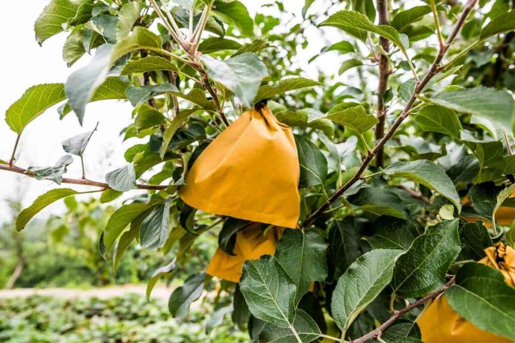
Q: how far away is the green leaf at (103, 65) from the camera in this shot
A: The depth is 38.1 centimetres.
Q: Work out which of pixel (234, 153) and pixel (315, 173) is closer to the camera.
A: The closer one is pixel (234, 153).
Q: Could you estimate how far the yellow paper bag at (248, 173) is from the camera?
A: That's 52.1 centimetres.
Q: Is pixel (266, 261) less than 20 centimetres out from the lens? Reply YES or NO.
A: NO
